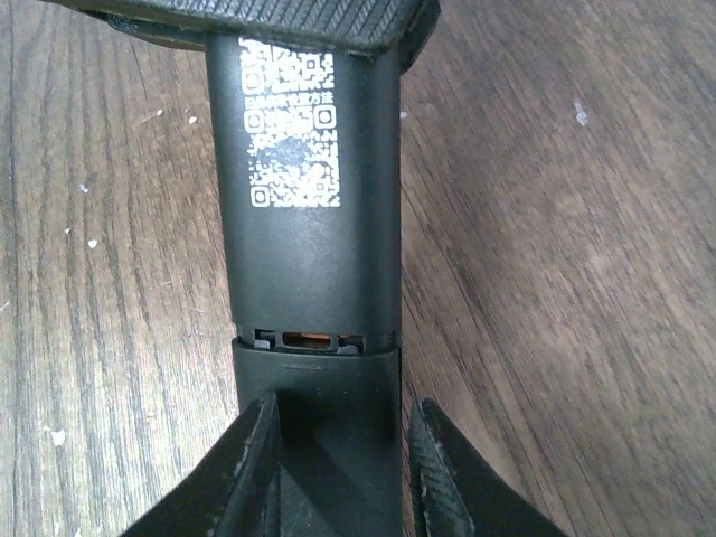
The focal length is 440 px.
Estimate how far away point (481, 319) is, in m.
0.13
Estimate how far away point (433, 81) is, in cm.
15.8
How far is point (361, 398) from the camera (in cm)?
8.8
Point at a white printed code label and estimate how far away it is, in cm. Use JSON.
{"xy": [286, 84], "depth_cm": 8.0}
